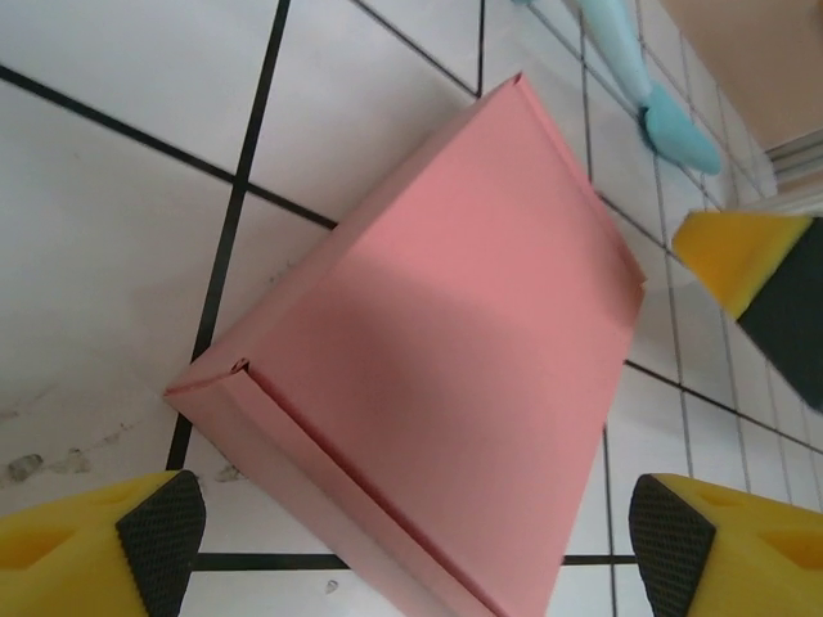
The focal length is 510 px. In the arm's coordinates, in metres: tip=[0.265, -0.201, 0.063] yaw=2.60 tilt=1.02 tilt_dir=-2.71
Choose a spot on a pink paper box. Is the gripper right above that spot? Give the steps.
Pink paper box: pixel (416, 392)
Where the gripper would land: (359, 494)
Offset right in the picture ≈ 0.014 m
Offset up in the picture ≈ 0.023 m
Picture right, in the arm's axes = (cos(yaw), sin(yaw)) = (cos(2.60), sin(2.60)) = (-0.857, 0.516)
Picture up, in the arm's axes = (-sin(yaw), cos(yaw)) = (-0.516, -0.857)
Move = offset right * picture right + offset up * picture up = 0.014 * (-0.857, 0.516) + 0.023 * (-0.516, -0.857) = (-0.024, -0.012) m
Goal = tip + move = (0.265, -0.201) + (-0.024, -0.012) = (0.241, -0.213) m
Distance to move = sqrt((-0.024)^2 + (-0.012)^2) = 0.027 m
Lined up (within 0.02 m)? 0.027 >= 0.02, so no
